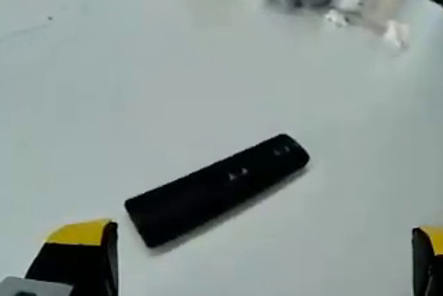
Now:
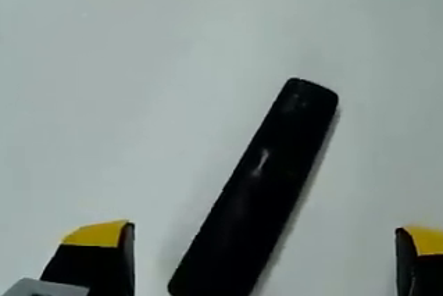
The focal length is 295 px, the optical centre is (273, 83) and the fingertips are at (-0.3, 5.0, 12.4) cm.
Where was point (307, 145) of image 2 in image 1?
[267, 176]
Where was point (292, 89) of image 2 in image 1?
[282, 141]
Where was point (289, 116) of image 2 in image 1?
[276, 157]
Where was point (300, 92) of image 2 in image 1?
[288, 146]
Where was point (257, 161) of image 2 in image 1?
[238, 171]
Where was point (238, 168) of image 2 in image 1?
[212, 167]
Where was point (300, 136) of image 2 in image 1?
[268, 168]
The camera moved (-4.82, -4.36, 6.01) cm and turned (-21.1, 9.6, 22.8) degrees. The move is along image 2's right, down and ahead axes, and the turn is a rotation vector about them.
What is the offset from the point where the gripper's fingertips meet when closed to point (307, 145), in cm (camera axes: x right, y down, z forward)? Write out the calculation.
Match in image 1: (267, 176)
Lens distortion: small
Corrected for the turn = (267, 176) rotated by (21.1, -9.6, -22.8) degrees = (233, 72)
Parallax in x = 233 - 307 = -74 px
Pixels from centre = 233 - 273 = -40 px
Depth = (focal length * move right - pixels from centre * move ahead) / parallax = (295 * (-4.82) - (-40) * 6.01) / (-74) = (-1421.9 - (-240.4)) / (-74) = -1181.5 / (-74) = 16.0 cm
Right of the camera = (x - centre x) * depth / focal length = (307 - 273) * 16.0 / 295 = 1.8 cm
Down from the camera = (y - centre y) * depth / focal length = (145 - 83) * 16.0 / 295 = 3.4 cm
Offset = (right, down, depth) - fingertips = (1.8, 3.4, 16.0) - (-0.3, 5.0, 12.4) = (2.1, -1.6, 3.6) cm
Between the fingers? no
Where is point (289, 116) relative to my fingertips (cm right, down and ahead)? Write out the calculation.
Match in image 1: (276, 157)
Lens distortion: small
Corrected for the turn = (276, 157) rotated by (21.1, -9.6, -22.8) degrees = (234, 52)
Parallax in y = 52 - 116 = -64 px
Pixels from centre = 52 - 83 = -31 px
Depth = (focal length * move down - pixels from centre * move ahead) / parallax = (295 * (-4.36) - (-31) * 6.01) / (-64) = (-1286.2 - (-186.31)) / (-64) = -1099.89 / (-64) = 17.2 cm
Right of the camera = (x - centre x) * depth / focal length = (289 - 273) * 17.2 / 295 = 0.9 cm
Down from the camera = (y - centre y) * depth / focal length = (116 - 83) * 17.2 / 295 = 1.9 cm
Offset = (right, down, depth) - fingertips = (0.9, 1.9, 17.2) - (-0.3, 5.0, 12.4) = (1.2, -3.1, 4.8) cm
Between the fingers? no
